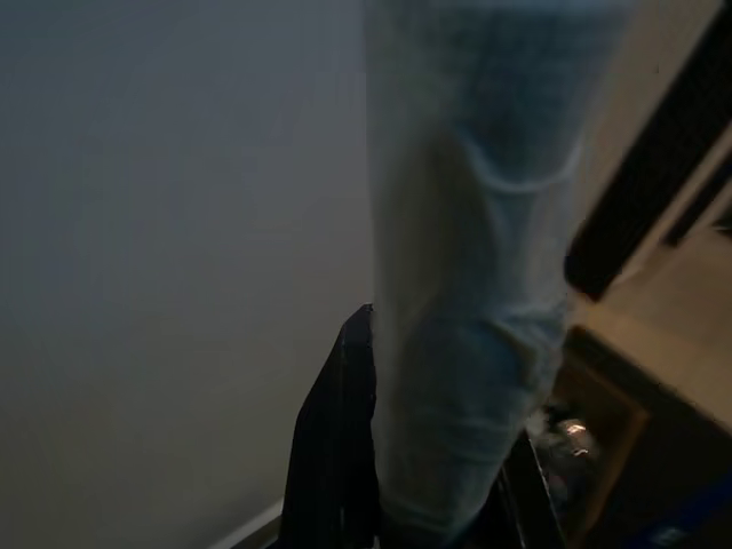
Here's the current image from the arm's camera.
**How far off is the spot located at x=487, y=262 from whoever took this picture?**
I'd say 5.4 centimeters.

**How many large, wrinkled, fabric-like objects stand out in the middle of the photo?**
There is one.

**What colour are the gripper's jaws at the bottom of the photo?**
Black

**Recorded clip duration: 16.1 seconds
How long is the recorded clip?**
16.1 seconds

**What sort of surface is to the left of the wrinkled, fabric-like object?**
A plain, greyish surface

